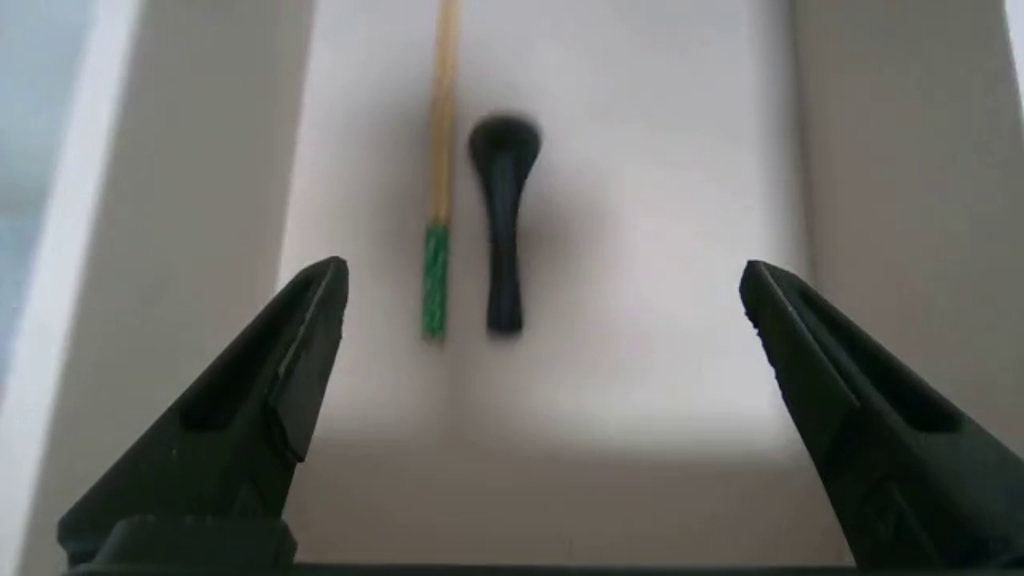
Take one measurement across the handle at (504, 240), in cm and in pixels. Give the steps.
Actual span ≈ 13.5 cm
Endpoints: (504, 117), (504, 333)
Span in the image = 333 − 117 = 216 px
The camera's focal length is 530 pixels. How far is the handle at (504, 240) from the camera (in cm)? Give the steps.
Depth = focal length × actual span ÷ span in the image = 530 × 13.5 ÷ 216 = 33.1 cm
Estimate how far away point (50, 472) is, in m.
0.173
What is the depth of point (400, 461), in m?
0.304
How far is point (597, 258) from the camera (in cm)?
33.2
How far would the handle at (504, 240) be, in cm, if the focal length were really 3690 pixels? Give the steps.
Depth = focal length × actual span ÷ span in the image = 3690 × 13.5 ÷ 216 = 230.6 cm
